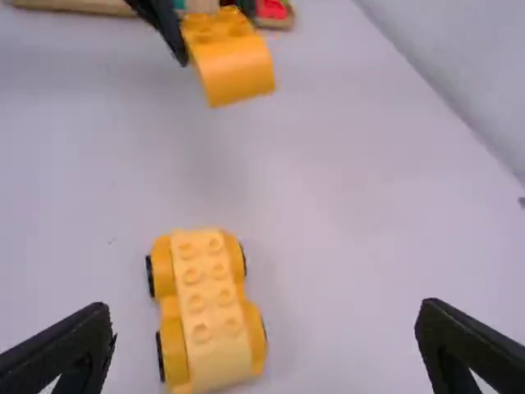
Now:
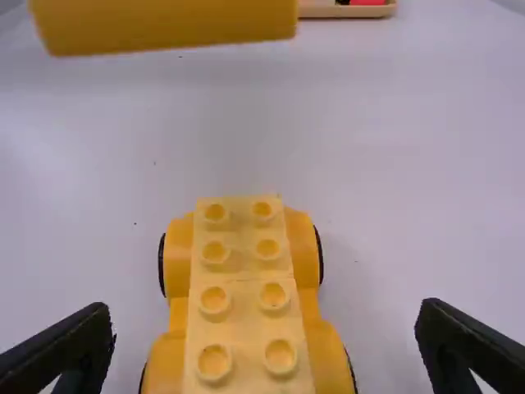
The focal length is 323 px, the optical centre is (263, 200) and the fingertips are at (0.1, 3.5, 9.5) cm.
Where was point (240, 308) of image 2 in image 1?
[209, 305]
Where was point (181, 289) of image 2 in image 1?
[168, 291]
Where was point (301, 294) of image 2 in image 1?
[236, 289]
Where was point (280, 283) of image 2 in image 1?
[228, 289]
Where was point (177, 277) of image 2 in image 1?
[164, 285]
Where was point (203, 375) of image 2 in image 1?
[197, 339]
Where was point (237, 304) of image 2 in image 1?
[207, 303]
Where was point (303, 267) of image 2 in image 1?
[236, 273]
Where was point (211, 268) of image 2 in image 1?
[190, 284]
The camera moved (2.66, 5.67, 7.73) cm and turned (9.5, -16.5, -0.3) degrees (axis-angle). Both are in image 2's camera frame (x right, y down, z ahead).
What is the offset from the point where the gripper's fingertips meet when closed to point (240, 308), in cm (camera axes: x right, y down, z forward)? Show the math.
In image 1: (209, 305)
Lens distortion: small
Corrected for the turn = (209, 305) rotated by (-9.5, 16.5, 0.3) degrees = (302, 367)
Parallax in x = 302 - 240 = 62 px
Pixels from centre = 302 - 263 = 39 px
Depth = (focal length · move right - pixels from centre · move ahead) / parallax = (323 · 2.66 - 39 · 7.73) / 62 = (859.18 - 301.47) / 62 = 557.71 / 62 = 9.0 cm
Right of the camera = (x - centre x) · depth / focal length = (240 - 263) · 9.0 / 323 = -0.6 cm
Down from the camera = (y - centre y) · depth / focal length = (308 - 200) · 9.0 / 323 = 3.0 cm
From the fingertips = (right, down, depth) - fingertips = (-0.6, 3.0, 9.0) - (0.1, 3.5, 9.5) = (-0.7, -0.5, -0.5) cm
Between the fingers? yes
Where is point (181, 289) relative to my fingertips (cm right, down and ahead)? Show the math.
In image 1: (168, 291)
Lens distortion: small
Corrected for the turn = (168, 291) rotated by (-9.5, 16.5, 0.3) degrees = (260, 347)
Parallax in x = 260 - 181 = 79 px
Pixels from centre = 260 - 263 = -3 px
Depth = (focal length · move right - pixels from centre · move ahead) / parallax = (323 · 2.66 - (-3) · 7.73) / 79 = (859.18 - (-23.19)) / 79 = 882.37 / 79 = 11.2 cm
Right of the camera = (x - centre x) · depth / focal length = (181 - 263) · 11.2 / 323 = -2.8 cm
Down from the camera = (y - centre y) · depth / focal length = (289 - 200) · 11.2 / 323 = 3.1 cm
From the fingertips = (right, down, depth) - fingertips = (-2.8, 3.1, 11.2) - (0.1, 3.5, 9.5) = (-2.9, -0.4, 1.7) cm
Between the fingers? no
